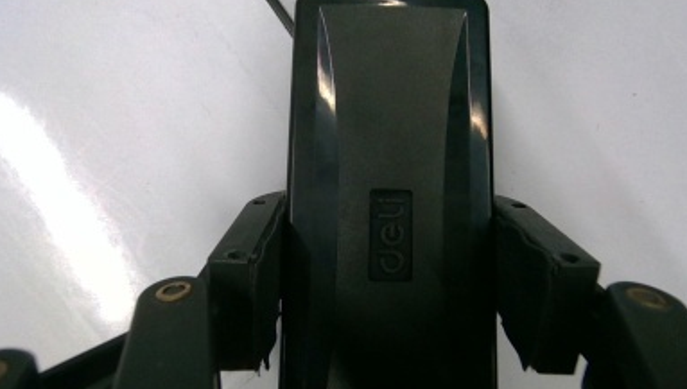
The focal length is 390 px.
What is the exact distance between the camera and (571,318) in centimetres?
6.4

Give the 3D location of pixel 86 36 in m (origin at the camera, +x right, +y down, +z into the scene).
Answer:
(-0.080, -0.049, 0.120)

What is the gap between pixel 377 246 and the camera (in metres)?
0.077

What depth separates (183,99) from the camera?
12.1 centimetres

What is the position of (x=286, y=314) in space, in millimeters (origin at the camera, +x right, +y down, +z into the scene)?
(-11, 24, 77)

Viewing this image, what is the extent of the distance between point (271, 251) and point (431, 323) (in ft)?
0.110

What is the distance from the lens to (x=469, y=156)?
80mm

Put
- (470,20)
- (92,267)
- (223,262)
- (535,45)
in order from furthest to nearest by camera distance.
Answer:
(535,45) > (92,267) > (470,20) > (223,262)

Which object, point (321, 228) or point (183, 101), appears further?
point (183, 101)

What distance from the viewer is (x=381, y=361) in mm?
74

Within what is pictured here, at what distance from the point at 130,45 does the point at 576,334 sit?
0.457 feet

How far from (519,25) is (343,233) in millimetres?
118

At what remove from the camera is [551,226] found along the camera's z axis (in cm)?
7.5

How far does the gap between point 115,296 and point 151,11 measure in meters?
0.089

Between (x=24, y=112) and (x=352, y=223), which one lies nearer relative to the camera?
(x=352, y=223)

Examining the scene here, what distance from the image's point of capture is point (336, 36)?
8.2 cm

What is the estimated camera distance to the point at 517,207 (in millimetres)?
85
